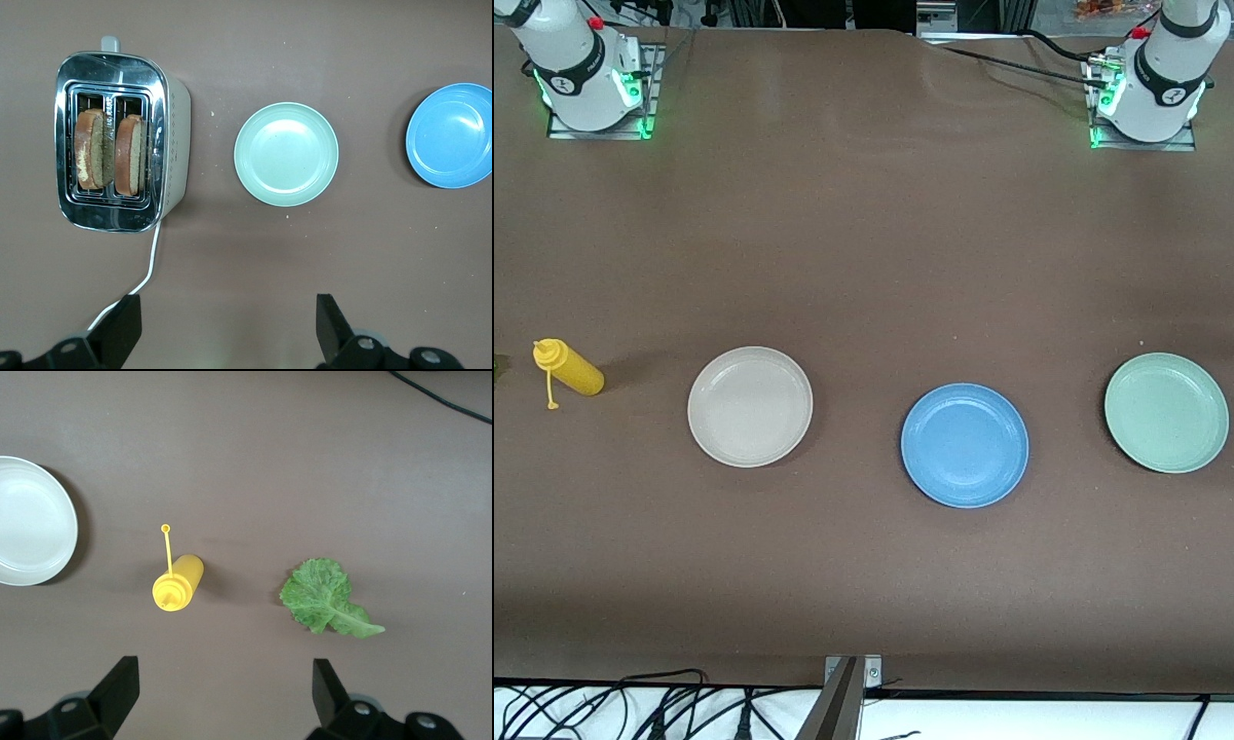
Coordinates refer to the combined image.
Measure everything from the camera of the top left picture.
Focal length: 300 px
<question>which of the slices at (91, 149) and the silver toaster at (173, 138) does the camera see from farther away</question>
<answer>The silver toaster</answer>
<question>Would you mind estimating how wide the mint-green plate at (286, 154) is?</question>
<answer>7.9 inches</answer>
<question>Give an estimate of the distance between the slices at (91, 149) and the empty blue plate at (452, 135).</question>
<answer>24.7 inches</answer>
